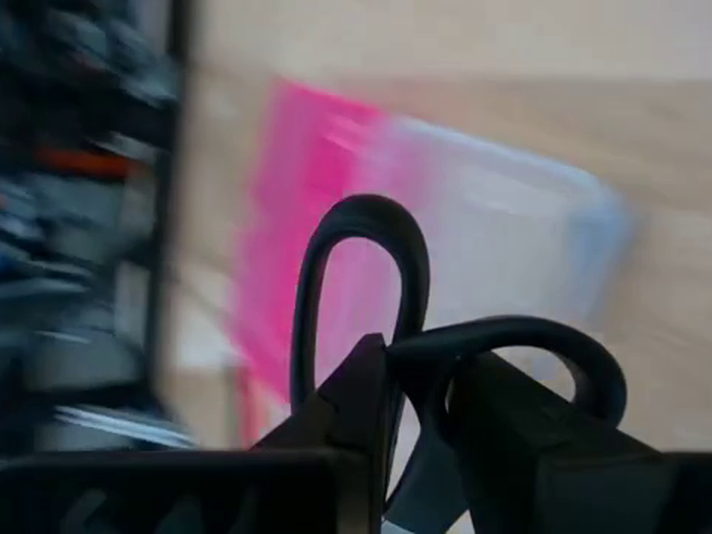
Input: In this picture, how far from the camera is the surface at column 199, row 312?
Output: 0.548 m or so.
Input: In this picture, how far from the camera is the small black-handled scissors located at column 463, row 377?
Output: 0.086 m or so.
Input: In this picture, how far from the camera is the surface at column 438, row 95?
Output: 0.274 m or so.
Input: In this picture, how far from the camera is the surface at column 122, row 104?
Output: 0.553 m or so.
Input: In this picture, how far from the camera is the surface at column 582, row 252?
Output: 0.209 m or so.
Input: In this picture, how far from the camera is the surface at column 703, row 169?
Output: 0.175 m or so.
